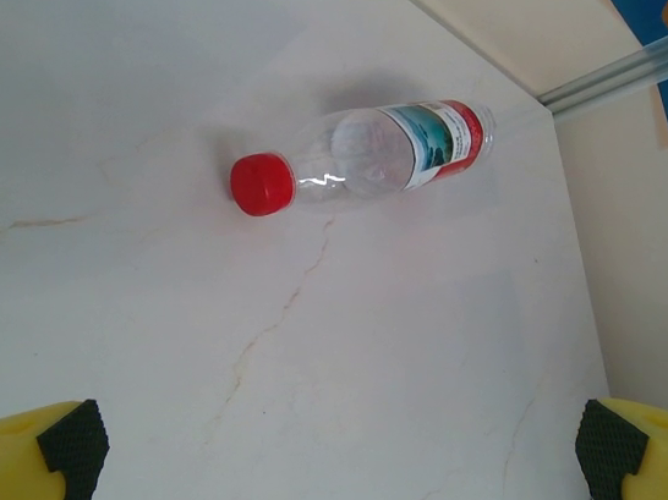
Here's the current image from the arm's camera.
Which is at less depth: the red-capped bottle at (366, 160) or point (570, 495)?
The red-capped bottle at (366, 160) sits closer.

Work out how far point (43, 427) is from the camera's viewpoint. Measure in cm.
7.8 centimetres, roughly.

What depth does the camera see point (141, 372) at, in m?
Roughly 0.210 metres.

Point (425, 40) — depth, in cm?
Roughly 47.2 centimetres.

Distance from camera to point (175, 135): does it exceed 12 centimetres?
Yes.

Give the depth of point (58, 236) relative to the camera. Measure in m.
About 0.198 metres from the camera.

